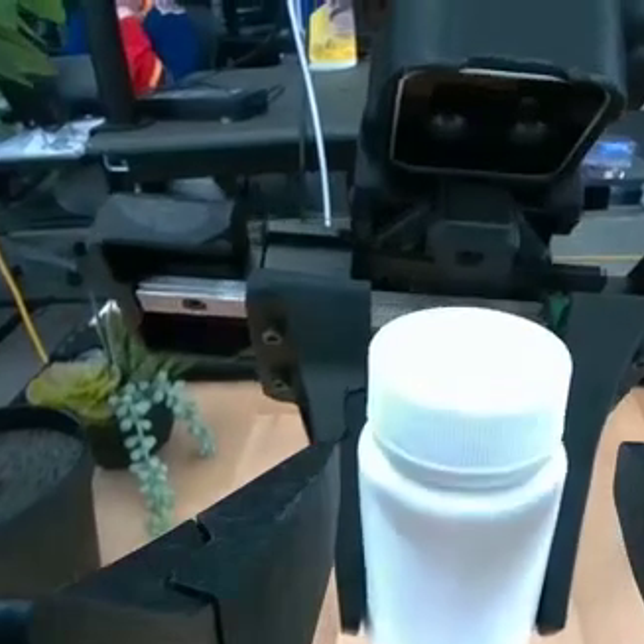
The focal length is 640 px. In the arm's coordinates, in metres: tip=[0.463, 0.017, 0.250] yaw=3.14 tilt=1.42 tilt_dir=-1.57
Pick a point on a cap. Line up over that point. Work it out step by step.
Cap: pixel (467, 365)
Spot straight below the gripper: (461, 472)
Error right in the picture ≈ 0.002 m
Error up in the picture ≈ 0.008 m
Picture right, in the arm's axes = (cos(yaw), sin(yaw)) = (cos(3.14), sin(3.14)) = (-1.000, 0.002)
Picture up, in the arm's axes = (-sin(yaw), cos(yaw)) = (-0.002, -1.000)
Move = error right × picture right + error up × picture up = 0.002 × (-1.000, 0.002) + 0.008 × (-0.002, -1.000) = (-0.002, -0.008) m
Goal = tip + move = (0.463, 0.017) + (-0.002, -0.008) = (0.461, 0.009) m
Distance to move = √((-0.002)² + (-0.008)²) = 0.008 m
Already lined up (within 0.02 m)? 0.008 < 0.02, so yes
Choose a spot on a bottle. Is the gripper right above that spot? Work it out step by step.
Bottle: pixel (459, 450)
Spot straight below the gripper: (461, 472)
Error right in the picture ≈ 0.000 m
Error up in the picture ≈ -0.003 m
Picture right, in the arm's axes = (cos(yaw), sin(yaw)) = (cos(3.14), sin(3.14)) = (-1.000, 0.002)
Picture up, in the arm's axes = (-sin(yaw), cos(yaw)) = (-0.002, -1.000)
Move = error right × picture right + error up × picture up = 0.000 × (-1.000, 0.002) + (-0.003) × (-0.002, -1.000) = (0.000, 0.003) m
Goal = tip + move = (0.463, 0.017) + (0.000, 0.003) = (0.463, 0.020) m
Distance to move = √(0.000² + 0.003²) = 0.003 m
Lined up (within 0.02 m)? 0.003 < 0.02, so yes
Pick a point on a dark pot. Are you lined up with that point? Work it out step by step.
Dark pot: pixel (30, 552)
Spot straight below the gripper: (461, 472)
Error right in the picture ≈ -0.211 m
Error up in the picture ≈ 0.159 m (measured parallel to the ground, though from here the point appears below the landing spot)
Picture right, in the arm's axes = (cos(yaw), sin(yaw)) = (cos(3.14), sin(3.14)) = (-1.000, 0.002)
Picture up, in the arm's axes = (-sin(yaw), cos(yaw)) = (-0.002, -1.000)
Move = error right × picture right + error up × picture up = -0.211 × (-1.000, 0.002) + 0.159 × (-0.002, -1.000) = (0.211, -0.159) m
Goal = tip + move = (0.463, 0.017) + (0.211, -0.159) = (0.674, -0.142) m
Distance to move = √(0.211² + (-0.159)²) = 0.264 m
Lined up (within 0.02 m)? 0.264 ≥ 0.02, so no
